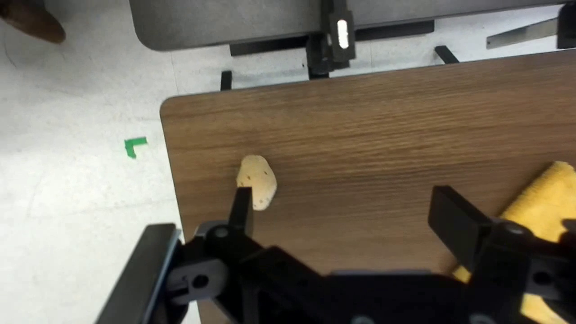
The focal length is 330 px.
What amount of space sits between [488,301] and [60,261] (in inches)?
52.67

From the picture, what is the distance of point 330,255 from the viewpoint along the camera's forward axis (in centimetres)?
37.4

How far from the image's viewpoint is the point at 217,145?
34.8 centimetres

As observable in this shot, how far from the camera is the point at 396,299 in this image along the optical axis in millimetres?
80

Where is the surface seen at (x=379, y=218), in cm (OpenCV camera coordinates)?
(10.1, 6.1, 36.6)

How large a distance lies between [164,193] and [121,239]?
21.6 cm

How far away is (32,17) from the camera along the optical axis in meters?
0.840

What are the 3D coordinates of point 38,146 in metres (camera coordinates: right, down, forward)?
(-0.771, -0.051, 1.019)

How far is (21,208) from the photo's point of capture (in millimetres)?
1062

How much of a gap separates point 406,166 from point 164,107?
263 mm

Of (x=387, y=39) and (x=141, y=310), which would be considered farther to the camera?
(x=387, y=39)

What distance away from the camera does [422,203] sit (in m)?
0.363

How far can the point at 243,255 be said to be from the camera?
0.099 m

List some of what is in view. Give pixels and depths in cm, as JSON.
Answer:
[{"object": "table", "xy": [382, 143], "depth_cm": 34.9}]

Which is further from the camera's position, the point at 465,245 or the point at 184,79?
the point at 184,79

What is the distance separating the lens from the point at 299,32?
271 millimetres

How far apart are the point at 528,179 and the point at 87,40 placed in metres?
1.094

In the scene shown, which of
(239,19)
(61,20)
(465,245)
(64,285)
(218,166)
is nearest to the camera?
(465,245)
